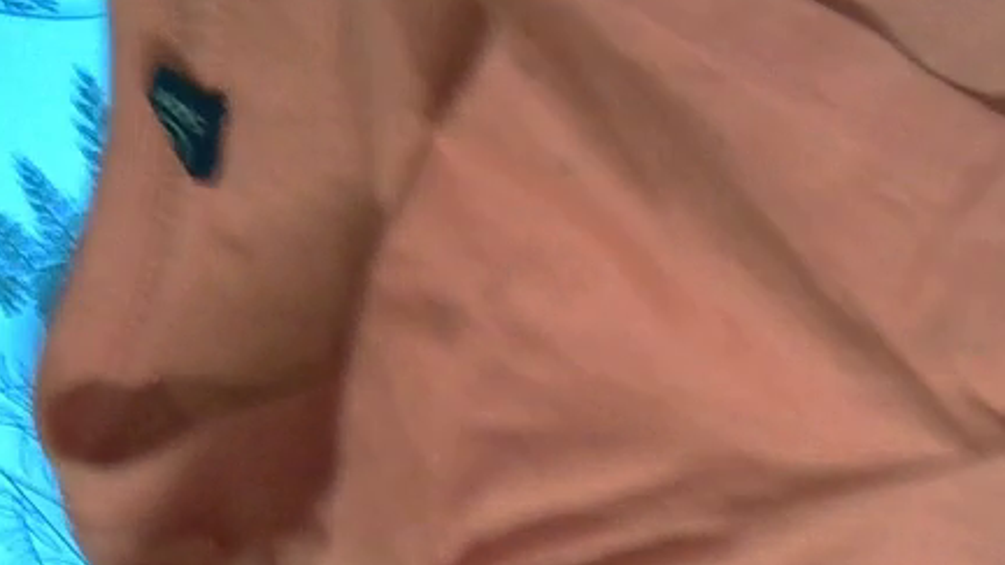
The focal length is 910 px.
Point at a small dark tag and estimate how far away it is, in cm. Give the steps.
Pixel: (189, 117)
Edges: (167, 132), (225, 103)
Span in the image = sqrt((225 - 167)^2 + (132 - 103)^2) = 65 px
Real span ≈ 1.3 cm
Distance from the camera = focal length * real span / span in the image = 910 * 1.3 / 65 = 18.2 cm
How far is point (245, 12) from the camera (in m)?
0.18
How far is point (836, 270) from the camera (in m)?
0.22
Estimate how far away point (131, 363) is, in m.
0.19
